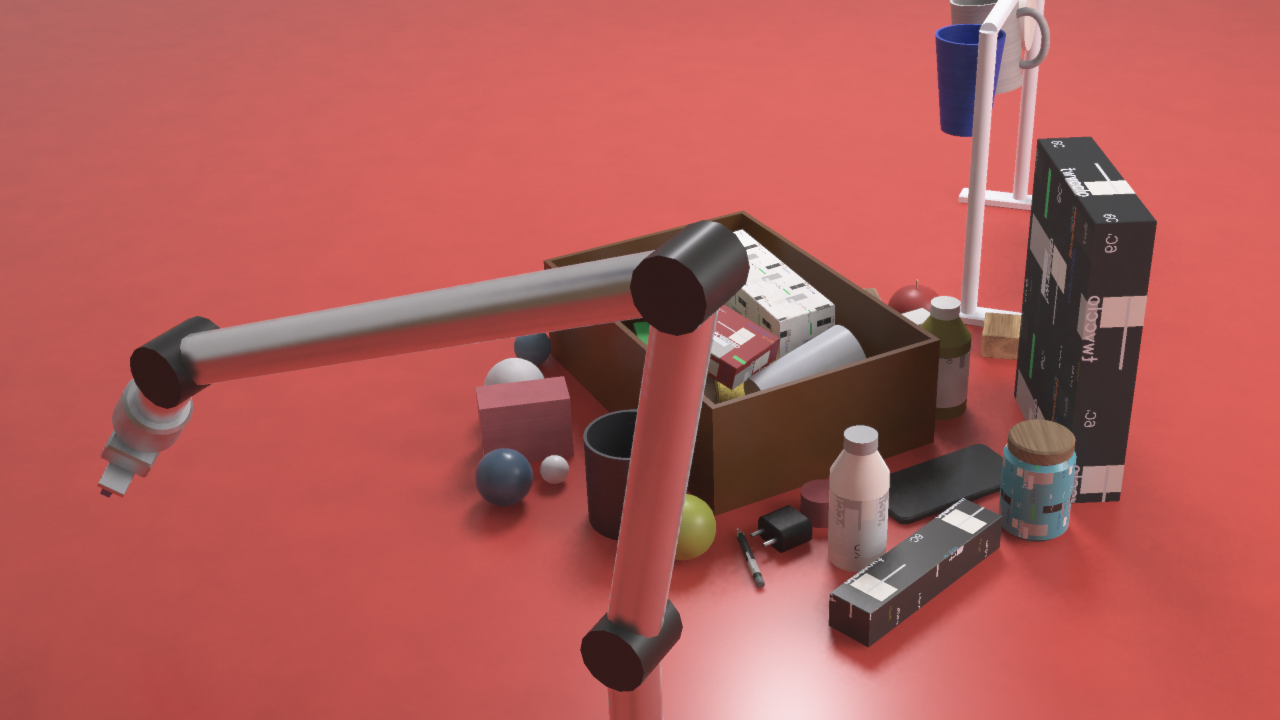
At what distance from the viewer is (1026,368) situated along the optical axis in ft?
5.269

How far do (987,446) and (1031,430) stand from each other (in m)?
0.150

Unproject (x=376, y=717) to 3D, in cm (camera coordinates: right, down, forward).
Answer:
(-21.4, 29.1, 125.8)

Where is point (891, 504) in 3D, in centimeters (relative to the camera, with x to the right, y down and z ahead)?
(24.1, 13.8, 148.1)

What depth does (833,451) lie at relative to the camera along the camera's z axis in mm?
1528

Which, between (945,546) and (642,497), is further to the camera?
(945,546)

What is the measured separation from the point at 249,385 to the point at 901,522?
2.485ft

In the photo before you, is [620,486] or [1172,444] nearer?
[620,486]

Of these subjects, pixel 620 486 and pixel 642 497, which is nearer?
pixel 642 497

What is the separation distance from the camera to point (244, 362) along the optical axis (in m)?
1.139

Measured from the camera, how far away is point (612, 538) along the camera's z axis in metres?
1.462

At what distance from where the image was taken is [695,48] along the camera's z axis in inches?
109.09

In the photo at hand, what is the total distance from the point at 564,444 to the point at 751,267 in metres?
0.294

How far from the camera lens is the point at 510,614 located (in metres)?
1.369

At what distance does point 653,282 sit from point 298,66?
78.66 inches

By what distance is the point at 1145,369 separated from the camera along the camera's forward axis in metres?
1.705

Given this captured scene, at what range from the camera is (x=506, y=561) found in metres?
1.438
